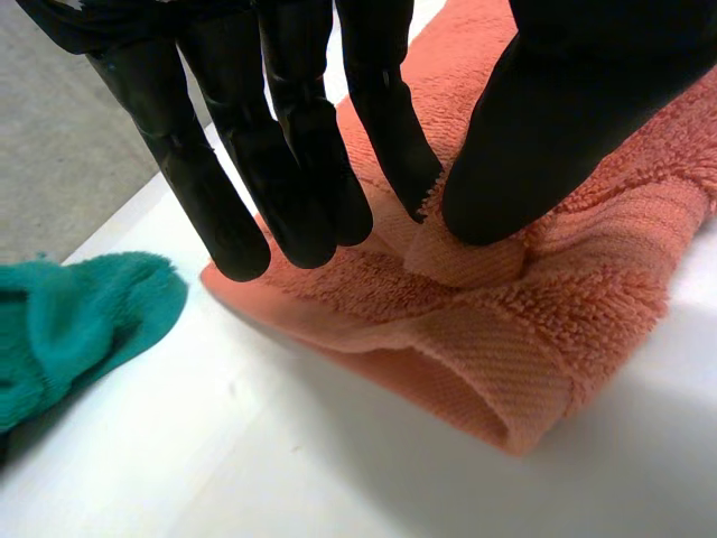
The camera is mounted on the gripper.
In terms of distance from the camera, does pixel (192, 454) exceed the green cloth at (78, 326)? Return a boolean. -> False
